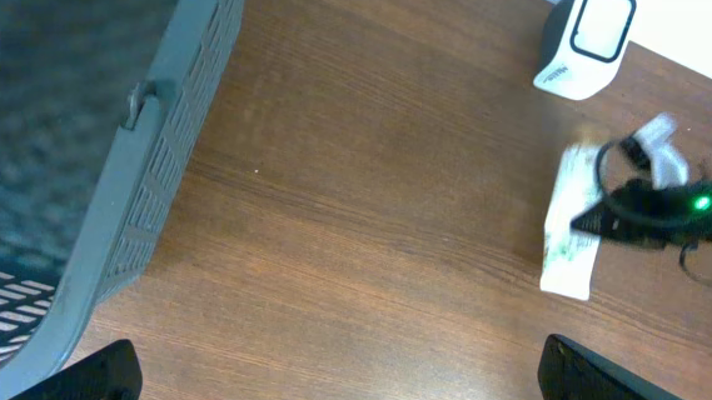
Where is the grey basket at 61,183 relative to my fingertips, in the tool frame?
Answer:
Left 0.297 m, then down 0.083 m, then forward 0.327 m.
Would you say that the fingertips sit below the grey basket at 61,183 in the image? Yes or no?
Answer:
Yes.
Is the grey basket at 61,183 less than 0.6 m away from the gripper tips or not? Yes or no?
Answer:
Yes.
